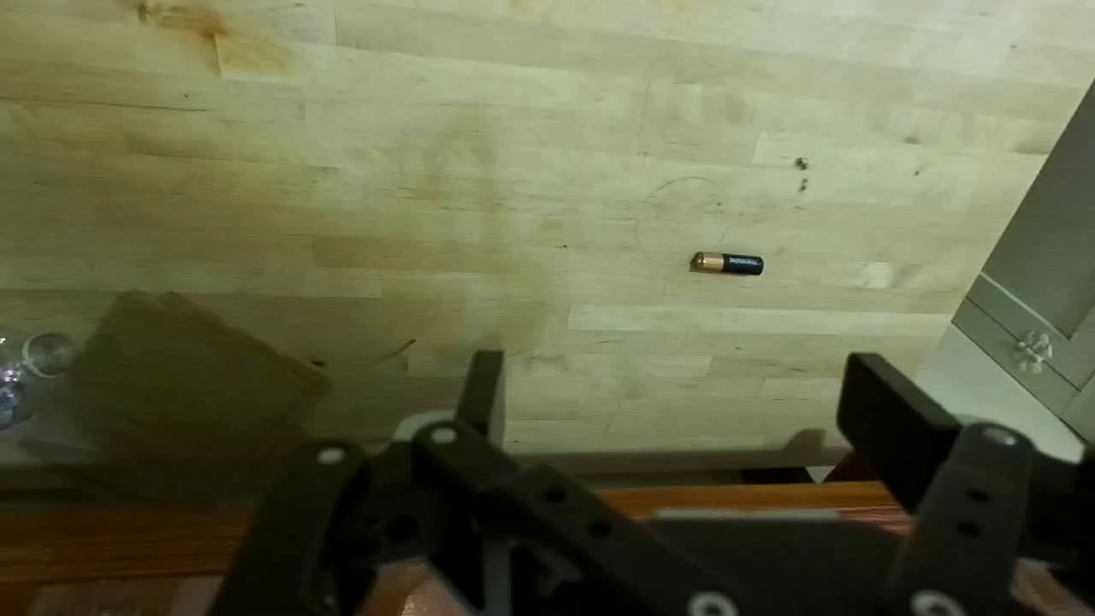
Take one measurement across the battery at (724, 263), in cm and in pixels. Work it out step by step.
Physical size ≈ 5.5 cm
Endpoints: (689, 262), (764, 266)
Size in pixels = √((764 − 689)² + (266 − 262)²) = 75 px
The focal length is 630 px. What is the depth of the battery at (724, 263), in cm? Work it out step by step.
Distance = focal length × physical size ÷ size in pixels = 630 × 5.5 ÷ 75 = 46.2 cm
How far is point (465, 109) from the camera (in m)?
0.370
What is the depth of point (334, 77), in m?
0.349
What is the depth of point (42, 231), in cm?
37.4
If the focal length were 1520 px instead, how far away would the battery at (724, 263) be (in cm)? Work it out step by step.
Distance = focal length × physical size ÷ size in pixels = 1520 × 5.5 ÷ 75 = 111.5 cm
